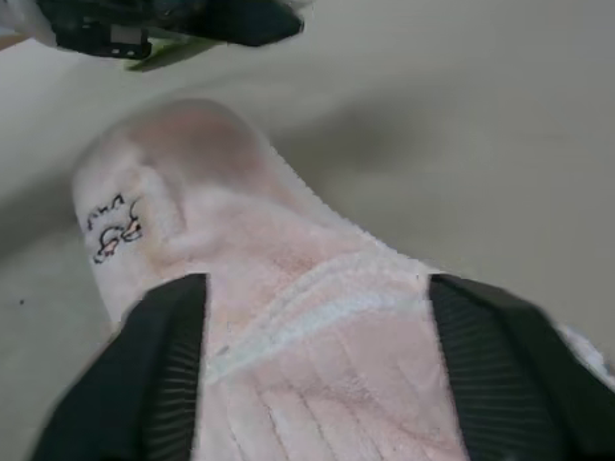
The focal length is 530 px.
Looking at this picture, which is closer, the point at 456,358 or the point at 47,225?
the point at 456,358

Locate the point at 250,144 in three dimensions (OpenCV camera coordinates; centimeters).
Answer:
(-3.0, -4.5, 27.6)

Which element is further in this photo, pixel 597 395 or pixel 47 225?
pixel 47 225

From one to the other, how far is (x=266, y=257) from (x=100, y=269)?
0.260ft

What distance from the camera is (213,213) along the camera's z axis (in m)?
0.239

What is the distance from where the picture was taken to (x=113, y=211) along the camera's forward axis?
25.1 centimetres

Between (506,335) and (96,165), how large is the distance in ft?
0.842

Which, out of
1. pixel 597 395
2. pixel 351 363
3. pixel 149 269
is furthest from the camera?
pixel 149 269

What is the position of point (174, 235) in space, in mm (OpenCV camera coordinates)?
(-60, 2, 232)

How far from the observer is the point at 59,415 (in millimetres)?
62

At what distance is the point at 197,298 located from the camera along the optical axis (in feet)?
0.291

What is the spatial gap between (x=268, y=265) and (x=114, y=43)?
13.8 centimetres

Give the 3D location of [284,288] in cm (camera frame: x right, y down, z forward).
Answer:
(-0.9, 2.2, 19.9)

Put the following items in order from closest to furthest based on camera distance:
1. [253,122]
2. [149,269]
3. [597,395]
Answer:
[597,395] < [149,269] < [253,122]

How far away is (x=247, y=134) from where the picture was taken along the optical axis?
28.2 centimetres

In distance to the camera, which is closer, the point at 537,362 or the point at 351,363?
the point at 537,362

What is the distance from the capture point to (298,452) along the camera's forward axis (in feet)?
0.484

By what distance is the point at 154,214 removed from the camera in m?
0.242

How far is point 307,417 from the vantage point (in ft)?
0.505

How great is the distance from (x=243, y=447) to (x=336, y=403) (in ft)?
0.099

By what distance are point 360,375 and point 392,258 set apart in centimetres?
5.8

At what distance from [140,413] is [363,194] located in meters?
0.205

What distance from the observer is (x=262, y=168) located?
0.860 feet
